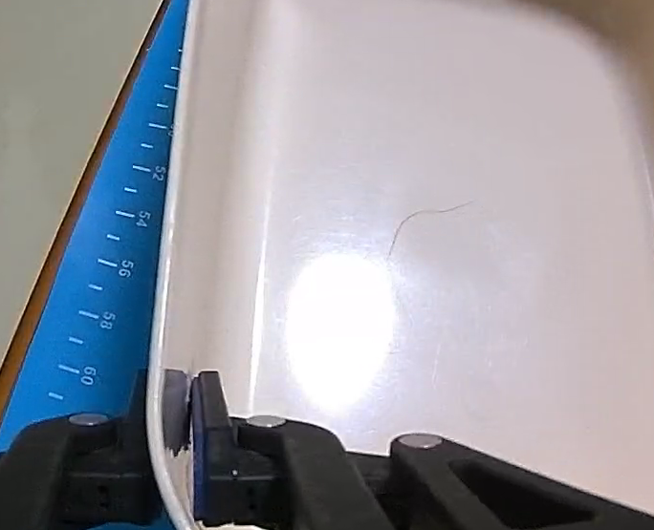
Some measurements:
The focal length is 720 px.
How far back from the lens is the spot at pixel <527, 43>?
30.3 cm

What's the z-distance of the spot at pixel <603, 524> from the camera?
7.5 cm

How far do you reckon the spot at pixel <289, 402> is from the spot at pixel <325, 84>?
12.5 cm

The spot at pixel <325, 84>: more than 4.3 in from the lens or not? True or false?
true

